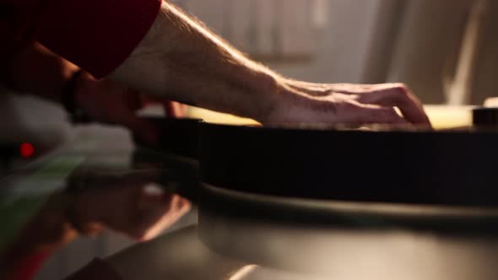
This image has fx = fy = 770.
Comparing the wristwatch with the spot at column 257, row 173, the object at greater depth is the wristwatch.
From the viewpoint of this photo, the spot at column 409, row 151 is 51.1 cm away.
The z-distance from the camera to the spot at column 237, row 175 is 56.4 cm.
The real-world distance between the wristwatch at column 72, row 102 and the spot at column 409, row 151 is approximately 60.0 cm.
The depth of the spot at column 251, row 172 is 55.4 cm.
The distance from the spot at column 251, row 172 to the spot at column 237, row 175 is 1.5 cm.
